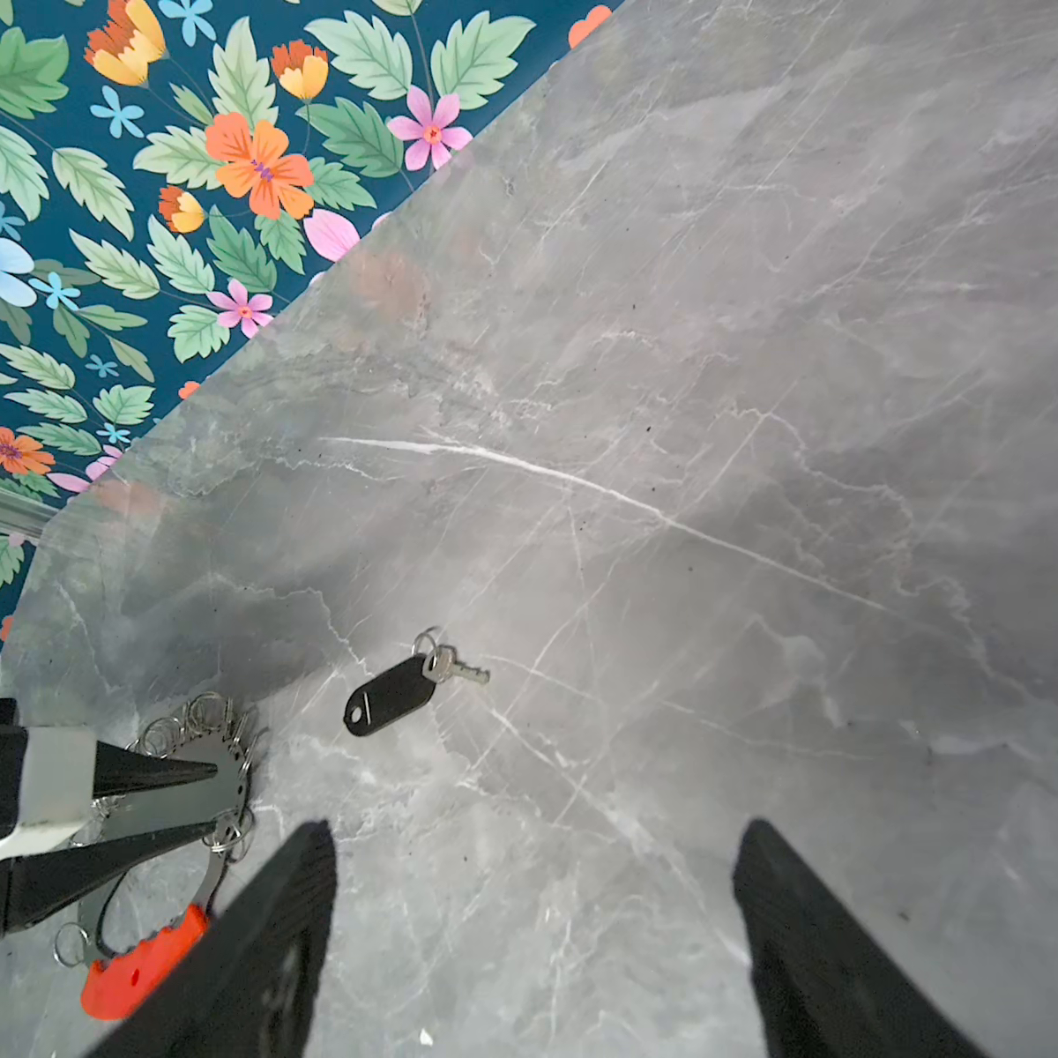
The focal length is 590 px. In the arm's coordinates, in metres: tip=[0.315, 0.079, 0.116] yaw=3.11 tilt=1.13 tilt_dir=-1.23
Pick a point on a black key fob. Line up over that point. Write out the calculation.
Black key fob: at (397, 689)
Where the gripper would land: (751, 863)
Gap right in the picture ≈ -0.142 m
Gap up in the picture ≈ 0.067 m
Picture right, in the arm's axes = (cos(yaw), sin(yaw)) = (cos(3.11), sin(3.11)) = (-1.000, 0.032)
Picture up, in the arm's axes = (-sin(yaw), cos(yaw)) = (-0.032, -1.000)
Move = gap right × picture right + gap up × picture up = -0.142 × (-1.000, 0.032) + 0.067 × (-0.032, -1.000) = (0.140, -0.072) m
Goal = tip + move = (0.315, 0.079) + (0.140, -0.072) = (0.455, 0.007) m
Length of the move = √(0.140² + (-0.072)²) = 0.157 m
Lined up already (within 0.02 m)? 0.157 ≥ 0.02, so no
